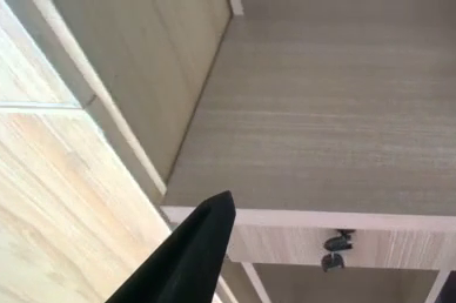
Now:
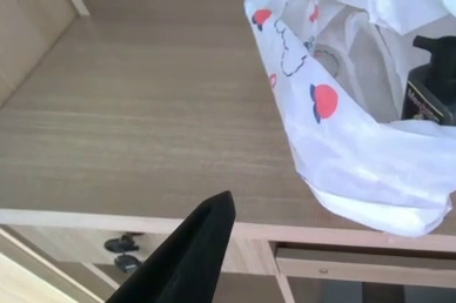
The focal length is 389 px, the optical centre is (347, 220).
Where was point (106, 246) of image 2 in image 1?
[326, 244]
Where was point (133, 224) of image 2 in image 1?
[370, 221]
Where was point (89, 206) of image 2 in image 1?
[328, 203]
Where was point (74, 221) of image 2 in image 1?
[309, 219]
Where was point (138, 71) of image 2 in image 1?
[316, 70]
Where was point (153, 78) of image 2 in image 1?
[334, 77]
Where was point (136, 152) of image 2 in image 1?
[351, 150]
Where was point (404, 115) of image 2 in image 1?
out of view
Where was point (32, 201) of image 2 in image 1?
[268, 200]
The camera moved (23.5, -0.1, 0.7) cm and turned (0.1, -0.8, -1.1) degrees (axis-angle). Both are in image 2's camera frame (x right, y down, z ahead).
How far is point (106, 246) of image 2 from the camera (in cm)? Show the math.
Same point in image 1: (326, 244)
Lens distortion: small
Without the rotation = (326, 244) rotated by (-0.1, 0.8, 1.1) degrees = (331, 244)
Parallax in x = 331 - 106 = 225 px
Pixels from centre = 331 - 347 = -16 px
Depth = (focal length * move right - pixels from centre * move ahead) / parallax = (389 * 23.5 - (-16) * 0.7) / 225 = (9141.5 - (-11.2)) / 225 = 9152.7 / 225 = 40.7 cm
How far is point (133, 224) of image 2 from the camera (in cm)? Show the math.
Same point in image 1: (370, 221)
Lens distortion: small
Without the rotation = (370, 221) rotated by (-0.1, 0.8, 1.1) degrees = (375, 222)
Parallax in x = 375 - 133 = 242 px
Pixels from centre = 375 - 347 = 28 px
Depth = (focal length * move right - pixels from centre * move ahead) / parallax = (389 * 23.5 - 28 * 0.7) / 242 = (9141.5 - 19.6) / 242 = 9121.9 / 242 = 37.7 cm
